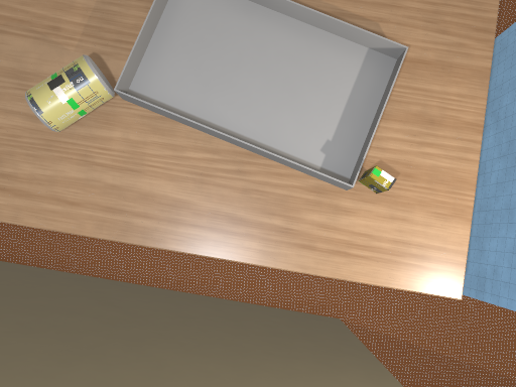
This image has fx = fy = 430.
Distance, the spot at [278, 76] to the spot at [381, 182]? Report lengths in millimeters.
about 243 millimetres
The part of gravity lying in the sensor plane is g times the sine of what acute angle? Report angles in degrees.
about 5°
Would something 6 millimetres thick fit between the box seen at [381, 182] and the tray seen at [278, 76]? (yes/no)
yes
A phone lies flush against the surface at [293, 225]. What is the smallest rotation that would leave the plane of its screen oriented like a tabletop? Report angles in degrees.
about 0°
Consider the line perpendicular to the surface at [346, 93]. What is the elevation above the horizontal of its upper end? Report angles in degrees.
about 90°
